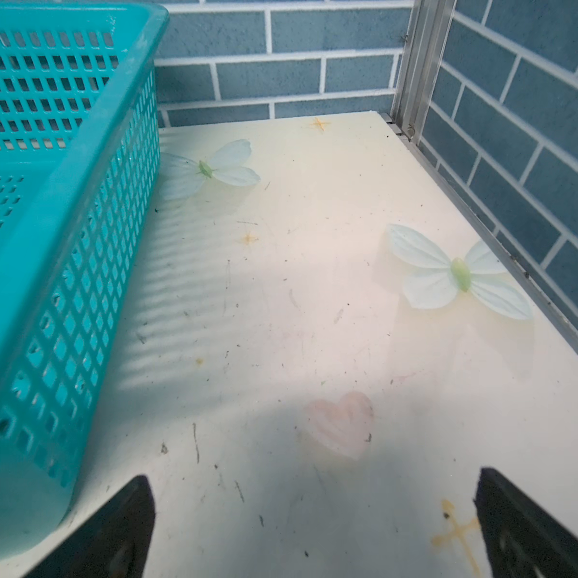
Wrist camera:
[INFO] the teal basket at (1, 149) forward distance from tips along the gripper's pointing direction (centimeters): 26
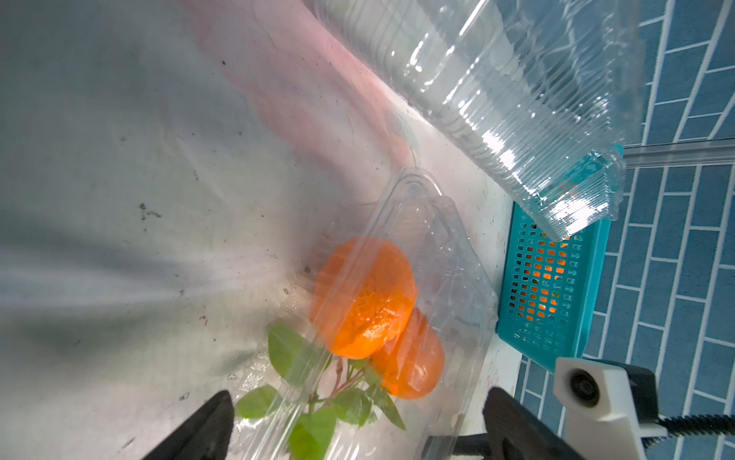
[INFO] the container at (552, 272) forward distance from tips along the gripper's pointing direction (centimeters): 24
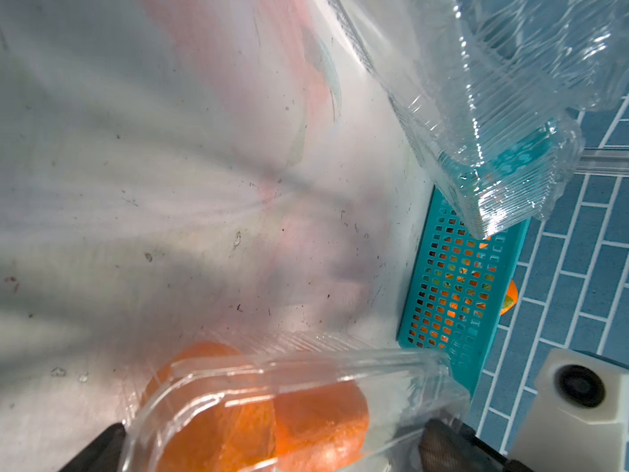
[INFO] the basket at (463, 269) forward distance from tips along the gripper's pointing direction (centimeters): 26
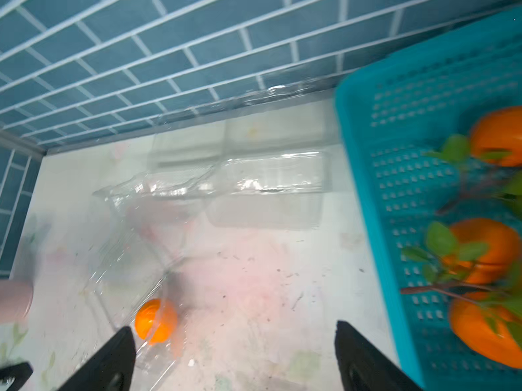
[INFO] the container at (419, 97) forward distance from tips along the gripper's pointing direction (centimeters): 23
